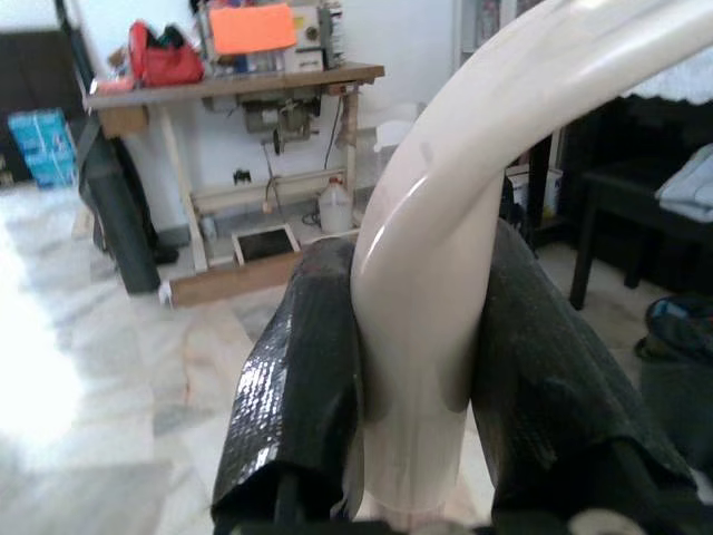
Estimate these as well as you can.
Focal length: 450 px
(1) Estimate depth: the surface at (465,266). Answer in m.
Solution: approx. 0.062m
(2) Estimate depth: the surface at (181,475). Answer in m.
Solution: approx. 0.968m
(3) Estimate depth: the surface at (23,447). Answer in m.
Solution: approx. 1.065m
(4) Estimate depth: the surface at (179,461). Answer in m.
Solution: approx. 0.999m
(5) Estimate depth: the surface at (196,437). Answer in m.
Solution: approx. 1.054m
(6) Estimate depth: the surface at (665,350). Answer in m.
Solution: approx. 0.898m
